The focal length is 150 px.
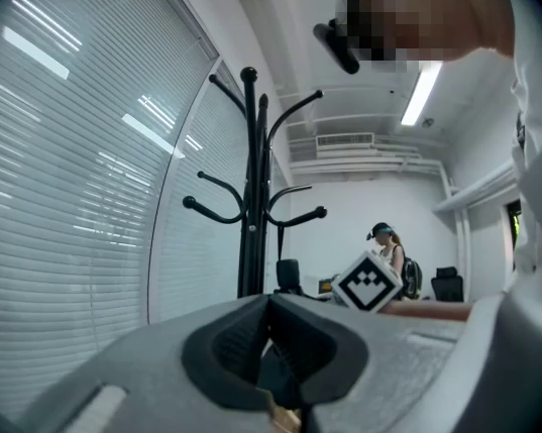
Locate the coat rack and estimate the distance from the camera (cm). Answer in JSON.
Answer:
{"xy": [250, 177], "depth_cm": 27.6}

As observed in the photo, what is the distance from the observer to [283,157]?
2.144 meters

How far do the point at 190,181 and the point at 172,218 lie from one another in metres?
0.180

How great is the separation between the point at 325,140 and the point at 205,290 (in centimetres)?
251.2

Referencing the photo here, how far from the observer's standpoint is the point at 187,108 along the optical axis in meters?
0.534

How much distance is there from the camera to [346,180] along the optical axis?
2.689m

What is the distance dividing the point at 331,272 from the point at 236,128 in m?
2.229

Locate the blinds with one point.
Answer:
(56, 166)

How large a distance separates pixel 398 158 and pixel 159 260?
3193mm

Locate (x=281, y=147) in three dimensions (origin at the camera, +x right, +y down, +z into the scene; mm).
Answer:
(149, -972, 2055)

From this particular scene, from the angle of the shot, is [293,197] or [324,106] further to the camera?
[293,197]

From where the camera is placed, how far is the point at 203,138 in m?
0.646

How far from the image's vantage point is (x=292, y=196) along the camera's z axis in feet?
9.068

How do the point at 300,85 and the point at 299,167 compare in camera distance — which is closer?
the point at 300,85

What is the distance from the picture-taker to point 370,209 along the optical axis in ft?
7.880

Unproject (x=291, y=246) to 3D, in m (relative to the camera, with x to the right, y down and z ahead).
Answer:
(0.330, 0.491, 2.431)

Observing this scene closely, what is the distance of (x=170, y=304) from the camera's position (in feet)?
1.453

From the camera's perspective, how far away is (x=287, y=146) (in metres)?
2.471

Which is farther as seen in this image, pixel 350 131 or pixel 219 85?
pixel 350 131
